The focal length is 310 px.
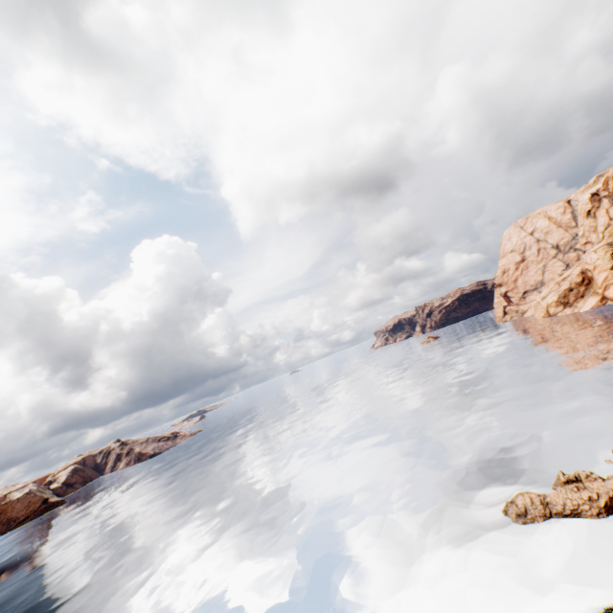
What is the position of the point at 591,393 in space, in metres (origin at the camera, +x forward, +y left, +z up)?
(27.61, -25.67, -7.81)

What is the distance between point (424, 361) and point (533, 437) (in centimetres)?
5654

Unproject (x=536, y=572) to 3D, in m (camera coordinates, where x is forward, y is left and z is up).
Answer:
(13.65, -10.26, -11.84)

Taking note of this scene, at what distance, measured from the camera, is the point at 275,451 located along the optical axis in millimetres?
51312

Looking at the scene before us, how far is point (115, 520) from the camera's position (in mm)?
49250

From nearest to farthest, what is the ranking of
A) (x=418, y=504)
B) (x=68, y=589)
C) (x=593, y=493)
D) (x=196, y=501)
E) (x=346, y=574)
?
(x=593, y=493) → (x=346, y=574) → (x=418, y=504) → (x=68, y=589) → (x=196, y=501)

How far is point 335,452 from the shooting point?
39.2 metres

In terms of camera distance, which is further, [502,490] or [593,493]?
[502,490]

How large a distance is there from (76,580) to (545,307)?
94.1 m

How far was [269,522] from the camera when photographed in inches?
1106

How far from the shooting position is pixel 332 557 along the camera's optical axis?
65.5 feet

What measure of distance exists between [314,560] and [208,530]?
663 inches

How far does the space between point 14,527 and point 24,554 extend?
137 ft

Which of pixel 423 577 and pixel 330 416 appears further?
pixel 330 416

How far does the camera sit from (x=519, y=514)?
16859 millimetres

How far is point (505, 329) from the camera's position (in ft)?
254

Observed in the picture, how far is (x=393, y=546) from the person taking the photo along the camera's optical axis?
18812 mm

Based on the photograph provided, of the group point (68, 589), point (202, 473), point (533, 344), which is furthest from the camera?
point (202, 473)

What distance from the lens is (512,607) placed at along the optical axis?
12.6 meters

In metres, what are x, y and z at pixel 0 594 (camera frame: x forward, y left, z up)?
(37.62, 37.57, -35.33)

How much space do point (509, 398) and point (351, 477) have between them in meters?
19.4

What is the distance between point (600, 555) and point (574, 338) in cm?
4346

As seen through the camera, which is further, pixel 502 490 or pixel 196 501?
pixel 196 501
